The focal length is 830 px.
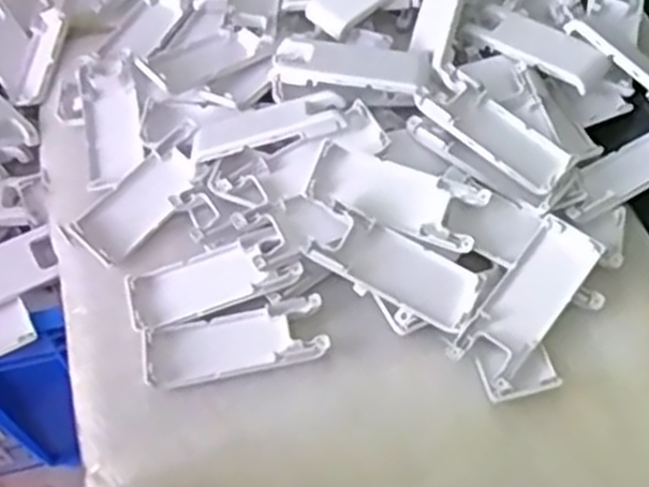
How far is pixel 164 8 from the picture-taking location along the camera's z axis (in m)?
0.647

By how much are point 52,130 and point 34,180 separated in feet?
0.123

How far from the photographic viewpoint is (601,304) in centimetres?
47.2

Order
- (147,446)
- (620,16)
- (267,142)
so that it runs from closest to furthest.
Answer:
(147,446) < (267,142) < (620,16)

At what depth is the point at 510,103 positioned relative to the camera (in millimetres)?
542

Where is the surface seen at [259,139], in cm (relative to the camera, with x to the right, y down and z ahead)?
(-4.1, -6.4, 51.8)

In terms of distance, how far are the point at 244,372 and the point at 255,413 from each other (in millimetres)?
25

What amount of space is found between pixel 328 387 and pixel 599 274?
6.73 inches

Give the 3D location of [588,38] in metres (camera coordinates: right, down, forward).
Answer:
(0.180, -0.140, 0.559)

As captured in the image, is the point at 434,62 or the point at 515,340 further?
the point at 434,62

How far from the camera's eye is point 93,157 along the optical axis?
553 mm

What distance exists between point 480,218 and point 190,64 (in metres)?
0.232

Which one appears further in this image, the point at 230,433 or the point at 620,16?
the point at 620,16

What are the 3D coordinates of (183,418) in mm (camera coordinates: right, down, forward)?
(-77, 97, 460)

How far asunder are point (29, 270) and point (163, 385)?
15.8 cm

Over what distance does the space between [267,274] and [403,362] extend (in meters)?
0.096

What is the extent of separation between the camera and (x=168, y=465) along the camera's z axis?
0.445 m

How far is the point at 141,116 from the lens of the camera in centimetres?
55.5

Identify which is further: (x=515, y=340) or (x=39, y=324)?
(x=39, y=324)

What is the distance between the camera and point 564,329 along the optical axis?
466 millimetres

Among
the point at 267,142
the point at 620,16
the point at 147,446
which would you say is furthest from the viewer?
the point at 620,16

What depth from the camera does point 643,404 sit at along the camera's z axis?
0.448 meters

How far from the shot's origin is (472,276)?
0.480 metres
